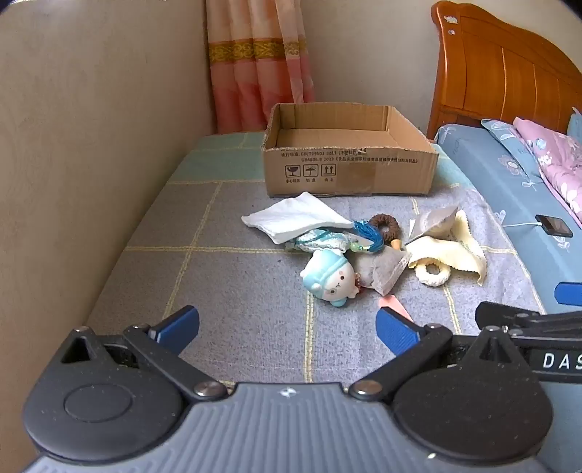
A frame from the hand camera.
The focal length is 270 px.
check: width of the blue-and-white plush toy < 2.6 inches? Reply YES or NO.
YES
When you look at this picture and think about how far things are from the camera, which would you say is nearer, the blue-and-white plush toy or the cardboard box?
The blue-and-white plush toy
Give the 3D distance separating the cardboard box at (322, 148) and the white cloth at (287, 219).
Roughly 4.2 inches
